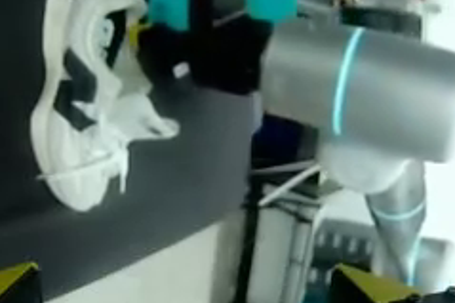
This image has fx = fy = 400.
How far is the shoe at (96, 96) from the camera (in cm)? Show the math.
True size: about 14.8 cm
Edge pixels: (33, 113), (149, 82)
Apparent size = sqrt((149 - 33)^2 + (113 - 82)^2) = 120 px
Distance = focal length * true size / apparent size = 400 * 14.8 / 120 = 49.3 cm
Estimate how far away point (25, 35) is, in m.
0.449
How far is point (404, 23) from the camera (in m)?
2.532
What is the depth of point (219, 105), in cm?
96.9
